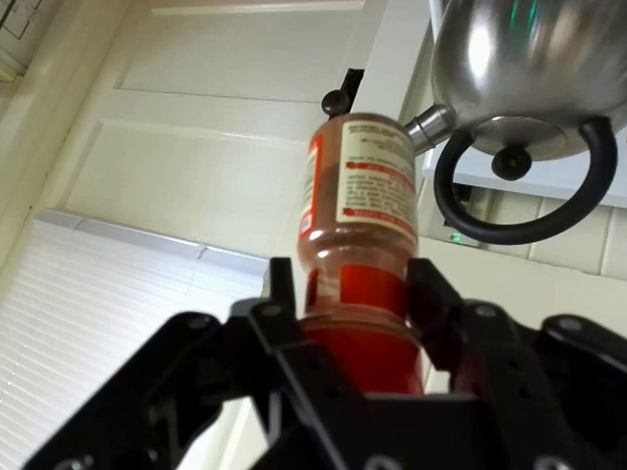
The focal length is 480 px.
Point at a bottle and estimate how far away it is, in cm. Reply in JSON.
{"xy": [356, 245], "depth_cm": 15.5}
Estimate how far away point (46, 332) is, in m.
1.101
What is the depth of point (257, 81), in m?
1.157
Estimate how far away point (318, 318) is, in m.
0.140
